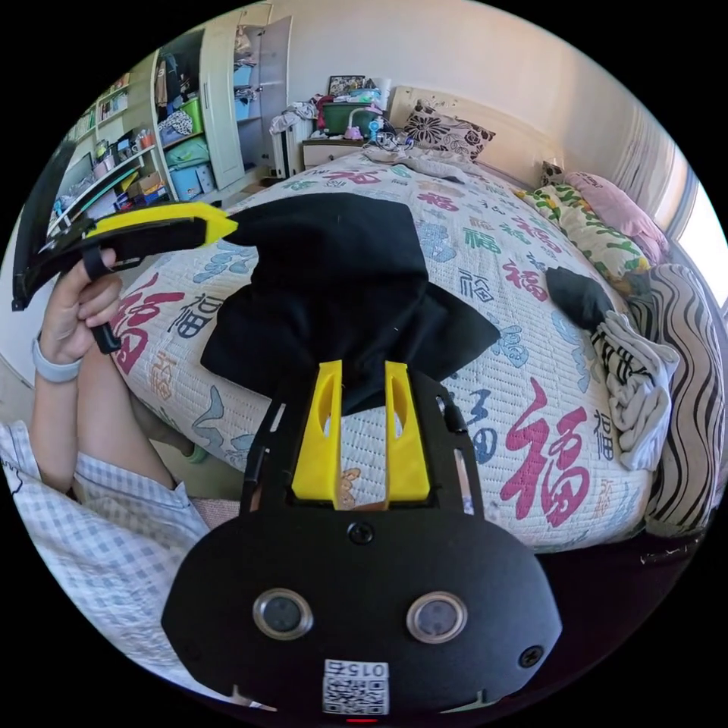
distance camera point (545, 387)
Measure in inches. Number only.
10.3

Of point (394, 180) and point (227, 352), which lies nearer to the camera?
point (227, 352)

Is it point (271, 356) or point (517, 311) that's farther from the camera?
point (517, 311)

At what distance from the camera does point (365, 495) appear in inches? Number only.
8.0

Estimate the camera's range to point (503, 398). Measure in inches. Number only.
9.8

